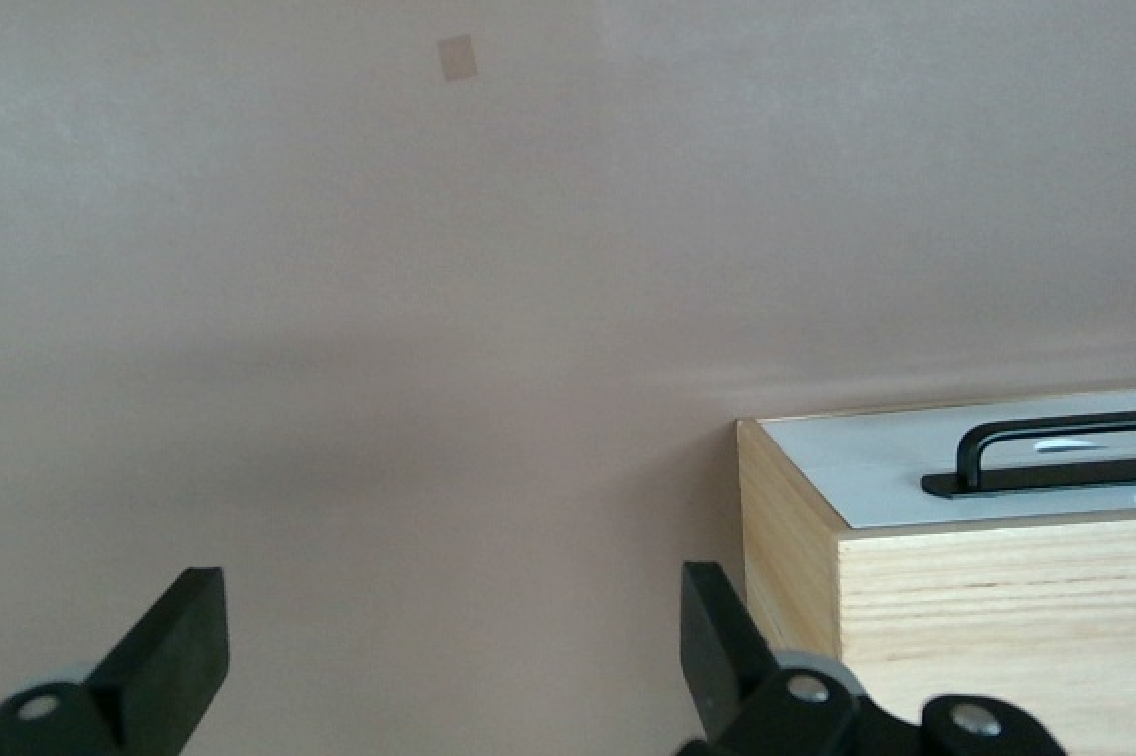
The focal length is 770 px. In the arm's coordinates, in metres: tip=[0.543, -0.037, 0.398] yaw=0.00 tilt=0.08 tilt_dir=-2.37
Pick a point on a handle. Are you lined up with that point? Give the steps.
Handle: pixel (970, 479)
Going straight down, the gripper lands at: (523, 294)
Gap right in the picture ≈ 0.240 m
Gap up in the picture ≈ -0.076 m
Picture right, in the arm's axes = (cos(yaw), sin(yaw)) = (cos(0.00), sin(0.00)) = (1.000, 0.000)
Picture up, in the arm's axes = (-sin(yaw), cos(yaw)) = (0.000, 1.000)
Move = gap right * picture right + gap up * picture up = 0.240 * (1.000, 0.000) + (-0.076) * (0.000, 1.000) = (0.240, -0.076) m
New position = tip + move = (0.543, -0.037) + (0.240, -0.076) = (0.783, -0.113) m
Distance to move = sqrt(0.240^2 + (-0.076)^2) = 0.252 m
Lined up (within 0.02 m)? 0.252 >= 0.02, so no
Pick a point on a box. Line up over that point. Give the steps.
Box: pixel (988, 596)
Going straight down, the gripper lands at: (523, 294)
Gap right in the picture ≈ 0.226 m
Gap up in the picture ≈ -0.115 m
Picture right, in the arm's axes = (cos(yaw), sin(yaw)) = (cos(0.00), sin(0.00)) = (1.000, 0.000)
Picture up, in the arm's axes = (-sin(yaw), cos(yaw)) = (0.000, 1.000)
Move = gap right * picture right + gap up * picture up = 0.226 * (1.000, 0.000) + (-0.115) * (0.000, 1.000) = (0.226, -0.115) m
New position = tip + move = (0.543, -0.037) + (0.226, -0.115) = (0.769, -0.152) m
Distance to move = sqrt(0.226^2 + (-0.115)^2) = 0.254 m
Lined up already (within 0.02 m)? 0.254 >= 0.02, so no
